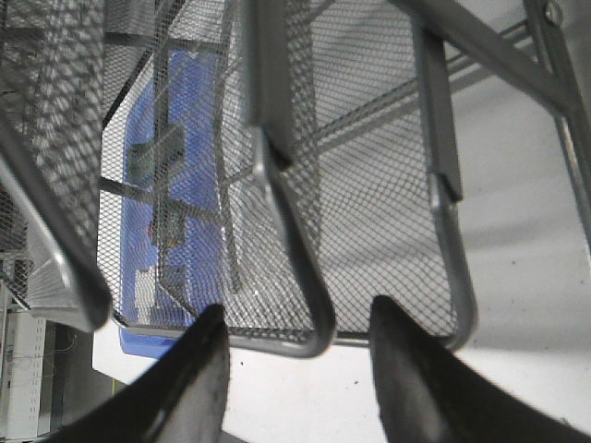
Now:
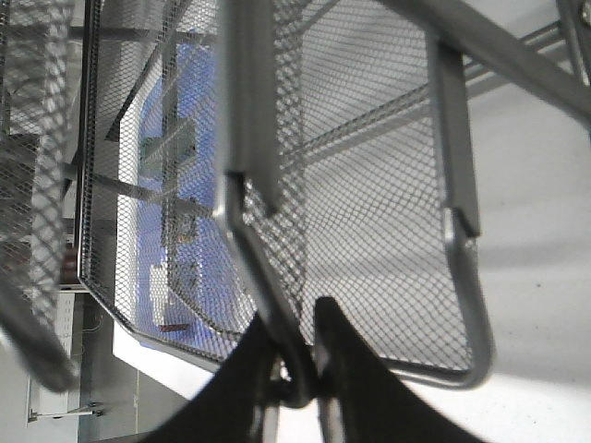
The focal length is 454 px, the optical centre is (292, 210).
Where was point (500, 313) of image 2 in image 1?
[480, 290]
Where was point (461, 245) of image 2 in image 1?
[446, 209]
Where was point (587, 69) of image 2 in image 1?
[550, 60]
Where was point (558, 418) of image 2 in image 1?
[534, 383]
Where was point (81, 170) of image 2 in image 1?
hidden
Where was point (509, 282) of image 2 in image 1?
[487, 261]
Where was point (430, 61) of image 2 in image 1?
[417, 46]
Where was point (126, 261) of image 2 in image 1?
[116, 256]
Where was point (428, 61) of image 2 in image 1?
[415, 47]
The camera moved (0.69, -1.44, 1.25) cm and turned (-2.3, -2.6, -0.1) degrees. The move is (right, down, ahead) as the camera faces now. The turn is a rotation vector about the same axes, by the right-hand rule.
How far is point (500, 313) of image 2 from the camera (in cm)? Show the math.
In image 1: (480, 290)
Lens distortion: small
Without the rotation = (480, 290) rotated by (2.3, 2.6, 0.1) degrees = (503, 273)
Disparity in y = 273 − 313 = -40 px
Pixels from centre = 273 − 210 = 63 px
Depth = (focal length × move down − pixels from centre × move ahead) / disparity = (454 × (-1.44) − 63 × 1.25) / (-40) = (-653.76 − 78.75) / (-40) = -732.51 / (-40) = 18.3 cm
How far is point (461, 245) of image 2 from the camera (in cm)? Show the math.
In image 1: (446, 209)
Lens distortion: small
Without the rotation = (446, 209) rotated by (2.3, 2.6, 0.1) degrees = (470, 191)
Disparity in y = 191 − 245 = -54 px
Pixels from centre = 191 − 210 = -19 px
Depth = (focal length × move down − pixels from centre × move ahead) / disparity = (454 × (-1.44) − (-19) × 1.25) / (-54) = (-653.76 − (-23.75)) / (-54) = -630.01 / (-54) = 11.7 cm
